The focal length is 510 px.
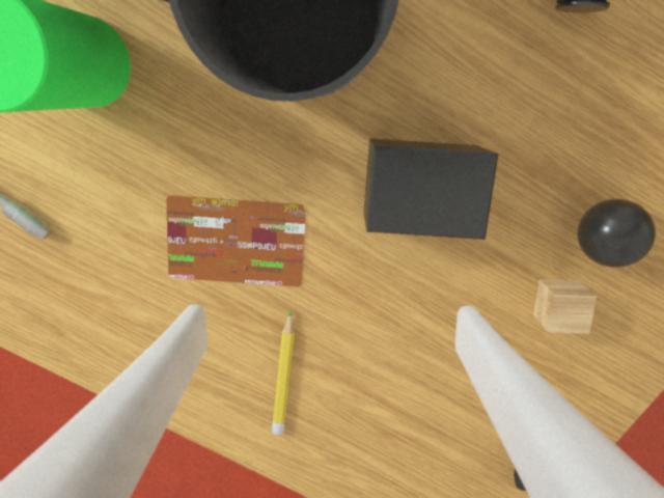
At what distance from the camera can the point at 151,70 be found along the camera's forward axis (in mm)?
295

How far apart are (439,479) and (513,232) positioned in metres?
0.188

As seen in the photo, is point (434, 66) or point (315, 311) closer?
point (434, 66)

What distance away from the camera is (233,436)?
36.6 centimetres

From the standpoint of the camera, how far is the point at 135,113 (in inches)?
11.90

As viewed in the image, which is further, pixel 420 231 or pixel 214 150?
pixel 214 150

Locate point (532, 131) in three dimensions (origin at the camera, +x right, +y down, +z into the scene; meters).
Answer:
(0.117, -0.069, 0.300)

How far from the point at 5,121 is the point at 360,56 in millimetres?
213

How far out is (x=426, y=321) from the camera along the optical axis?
33.7 cm

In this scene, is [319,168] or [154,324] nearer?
[319,168]

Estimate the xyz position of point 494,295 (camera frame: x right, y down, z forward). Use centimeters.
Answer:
(10.4, 3.0, 33.0)

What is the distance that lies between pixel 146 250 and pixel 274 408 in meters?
0.136

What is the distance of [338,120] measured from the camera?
0.987ft

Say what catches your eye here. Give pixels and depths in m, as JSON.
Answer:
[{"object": "card", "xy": [236, 241], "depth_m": 0.323}, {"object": "ball", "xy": [616, 232], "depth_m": 0.279}, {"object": "mug", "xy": [284, 43], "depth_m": 0.286}, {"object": "plug", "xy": [25, 217], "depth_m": 0.310}, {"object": "block", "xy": [429, 189], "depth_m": 0.265}, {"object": "pencil", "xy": [283, 377], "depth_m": 0.342}]

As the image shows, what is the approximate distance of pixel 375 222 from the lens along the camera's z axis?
270 millimetres

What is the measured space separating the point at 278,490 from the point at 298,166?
42.50 inches

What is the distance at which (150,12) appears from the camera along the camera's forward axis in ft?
0.939

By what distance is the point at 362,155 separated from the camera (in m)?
0.306
